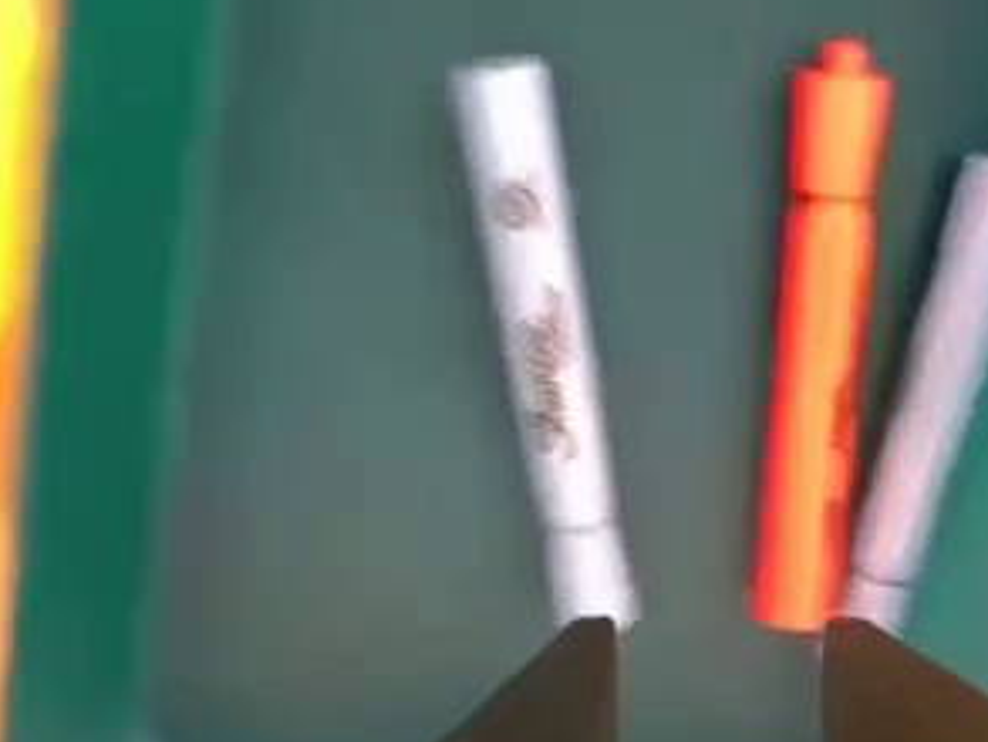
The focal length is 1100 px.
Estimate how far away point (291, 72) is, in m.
0.212
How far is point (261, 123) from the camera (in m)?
0.214
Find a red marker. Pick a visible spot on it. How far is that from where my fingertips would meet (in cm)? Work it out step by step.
Where the fingertips would meet: pixel (731, 665), depth ≈ 10.9 cm
Red marker: pixel (841, 89), depth ≈ 21.2 cm
Forward = object depth - fingertip depth = 21.2 - 10.9 = 10.3 cm
Right of the fingertips ≈ 3.1 cm
Down from the fingertips ≈ -9.4 cm
Distance = √(forward² + right² + down²) = √(10.3² + 3.1² + (-9.4)²) = 14.3 cm
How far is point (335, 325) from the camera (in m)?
0.228
